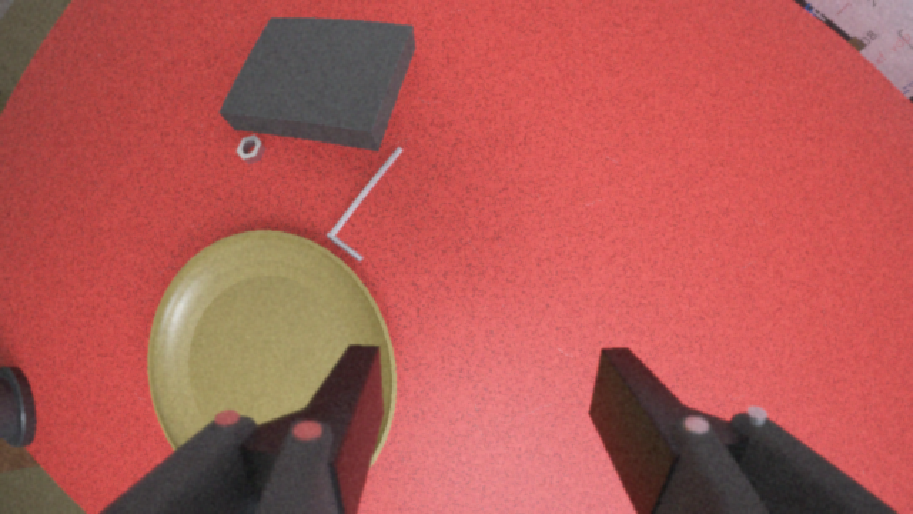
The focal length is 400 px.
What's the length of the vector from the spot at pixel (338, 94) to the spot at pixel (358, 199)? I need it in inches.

3.0

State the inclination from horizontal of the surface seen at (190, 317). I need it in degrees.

21

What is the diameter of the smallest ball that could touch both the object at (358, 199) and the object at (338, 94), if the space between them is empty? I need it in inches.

0.4

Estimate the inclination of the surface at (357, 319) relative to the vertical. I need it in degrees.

66

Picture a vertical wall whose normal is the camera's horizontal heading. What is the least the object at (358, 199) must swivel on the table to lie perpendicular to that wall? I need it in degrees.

31

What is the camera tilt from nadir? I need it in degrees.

12

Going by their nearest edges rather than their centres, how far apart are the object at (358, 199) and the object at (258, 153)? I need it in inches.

3.5

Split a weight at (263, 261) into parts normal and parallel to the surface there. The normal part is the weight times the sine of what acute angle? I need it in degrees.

67

